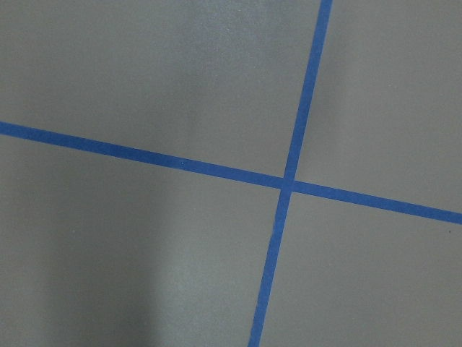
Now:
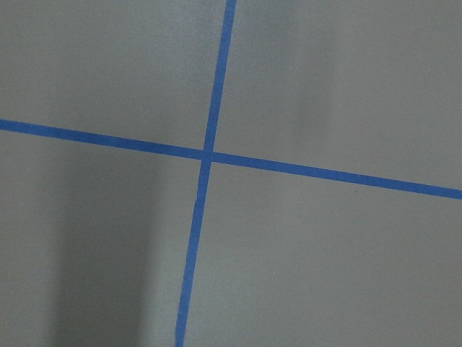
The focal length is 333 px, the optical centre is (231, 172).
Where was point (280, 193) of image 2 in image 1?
[365, 230]
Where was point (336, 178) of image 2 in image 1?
[429, 215]
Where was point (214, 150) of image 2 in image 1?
[296, 179]
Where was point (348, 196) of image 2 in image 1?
[439, 235]
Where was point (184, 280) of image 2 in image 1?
[253, 323]
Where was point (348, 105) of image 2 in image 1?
[449, 132]
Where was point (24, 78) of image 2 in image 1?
[78, 83]
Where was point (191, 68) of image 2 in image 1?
[275, 80]
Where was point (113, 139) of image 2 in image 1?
[181, 161]
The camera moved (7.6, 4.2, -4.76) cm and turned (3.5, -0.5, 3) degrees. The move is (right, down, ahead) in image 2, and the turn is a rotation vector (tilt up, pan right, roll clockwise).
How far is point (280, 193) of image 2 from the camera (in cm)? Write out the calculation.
Match in image 1: (365, 230)
Lens distortion: small
With the camera's turn undone = (365, 230) rotated by (-3.5, 0.5, -3) degrees = (373, 244)
Shift in x = 373 - 280 = 93 px
Pixels from centre = 373 - 231 = 142 px
Depth = (focal length * move right - pixels from centre * move ahead) / shift = (333 * 7.6 - 142 * (-4.76)) / 93 = (2530.8 - (-675.92)) / 93 = 3206.72 / 93 = 34.5 cm
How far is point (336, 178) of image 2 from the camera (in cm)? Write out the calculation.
Match in image 1: (429, 215)
Lens distortion: small
With the camera's turn undone = (429, 215) rotated by (-3.5, 0.5, -3) degrees = (437, 225)
Shift in x = 437 - 336 = 101 px
Pixels from centre = 437 - 231 = 206 px
Depth = (focal length * move right - pixels from centre * move ahead) / shift = (333 * 7.6 - 206 * (-4.76)) / 101 = (2530.8 - (-980.56)) / 101 = 3511.36 / 101 = 34.8 cm
